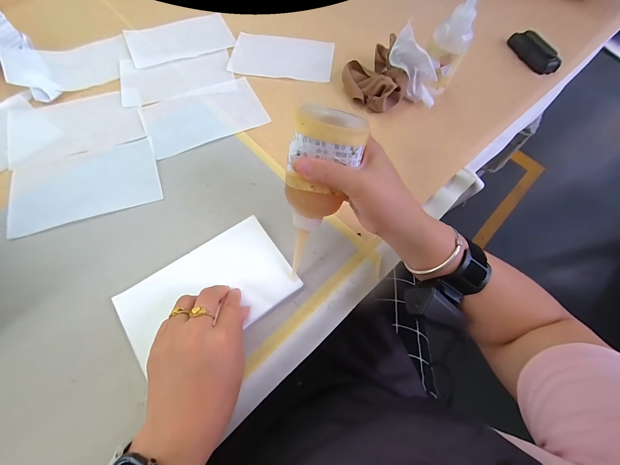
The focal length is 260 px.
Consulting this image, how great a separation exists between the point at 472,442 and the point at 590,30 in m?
0.88

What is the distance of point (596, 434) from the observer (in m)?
0.17

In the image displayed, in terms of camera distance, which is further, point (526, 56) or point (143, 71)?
point (526, 56)

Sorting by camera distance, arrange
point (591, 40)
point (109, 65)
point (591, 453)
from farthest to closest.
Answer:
point (591, 40), point (109, 65), point (591, 453)

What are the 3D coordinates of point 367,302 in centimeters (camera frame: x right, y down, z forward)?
(11.5, 13.7, 51.7)

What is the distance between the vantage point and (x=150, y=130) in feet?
1.28

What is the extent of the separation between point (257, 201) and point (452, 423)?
0.31 meters

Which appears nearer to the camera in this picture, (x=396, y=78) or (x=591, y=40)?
(x=396, y=78)

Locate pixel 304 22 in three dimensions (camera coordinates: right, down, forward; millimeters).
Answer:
(-10, -410, 510)

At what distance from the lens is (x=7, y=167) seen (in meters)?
0.36

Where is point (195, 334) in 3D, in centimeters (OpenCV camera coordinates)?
(-9.5, 8.4, 21.7)

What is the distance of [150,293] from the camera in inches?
11.31

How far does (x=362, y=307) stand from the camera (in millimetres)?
511

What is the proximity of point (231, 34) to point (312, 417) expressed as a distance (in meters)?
0.65

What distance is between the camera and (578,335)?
264 mm

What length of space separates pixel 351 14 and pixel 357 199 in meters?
0.50

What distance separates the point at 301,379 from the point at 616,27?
1022mm

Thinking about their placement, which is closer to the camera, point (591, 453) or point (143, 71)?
point (591, 453)

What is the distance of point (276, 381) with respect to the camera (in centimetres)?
28.5

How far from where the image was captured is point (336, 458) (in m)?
0.21

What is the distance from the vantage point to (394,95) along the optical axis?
16.17 inches

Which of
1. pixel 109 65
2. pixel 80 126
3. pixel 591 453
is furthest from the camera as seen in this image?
pixel 109 65

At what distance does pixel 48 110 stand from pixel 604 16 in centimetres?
113.2
